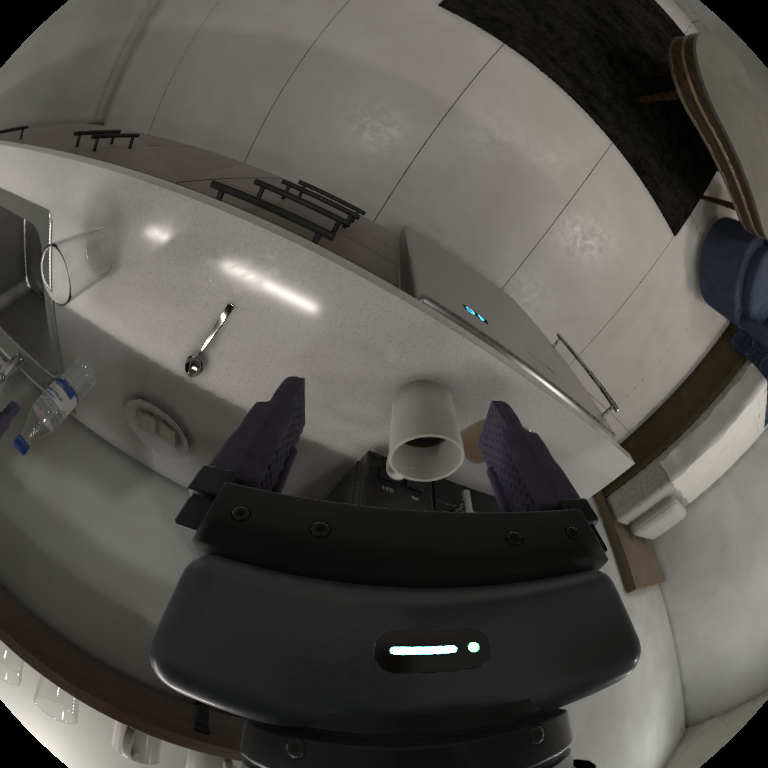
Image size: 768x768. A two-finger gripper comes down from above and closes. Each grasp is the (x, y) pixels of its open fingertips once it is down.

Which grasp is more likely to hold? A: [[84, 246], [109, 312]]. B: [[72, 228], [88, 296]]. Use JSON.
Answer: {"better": "B", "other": "finger_hits_object"}

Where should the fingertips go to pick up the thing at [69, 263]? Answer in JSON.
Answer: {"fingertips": [[73, 227], [92, 289]]}

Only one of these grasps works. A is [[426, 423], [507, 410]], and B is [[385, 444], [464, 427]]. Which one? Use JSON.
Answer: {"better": "B", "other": "slips"}

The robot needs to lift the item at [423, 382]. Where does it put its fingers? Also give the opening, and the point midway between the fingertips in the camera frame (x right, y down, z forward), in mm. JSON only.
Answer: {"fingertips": [[385, 442], [465, 435]], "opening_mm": 90, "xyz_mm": [46, 61, 327]}

